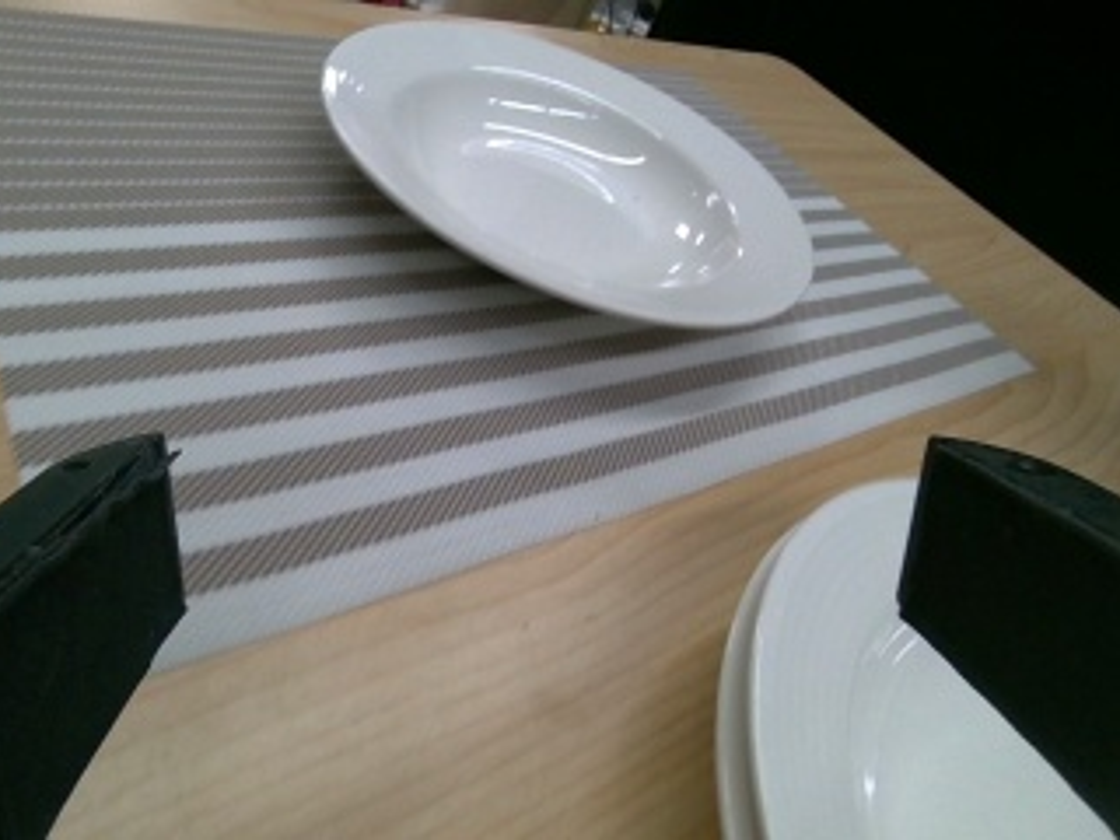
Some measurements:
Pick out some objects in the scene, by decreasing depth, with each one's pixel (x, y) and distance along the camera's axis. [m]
1. white plate: [565, 173]; 0.355 m
2. white plate: [831, 526]; 0.178 m

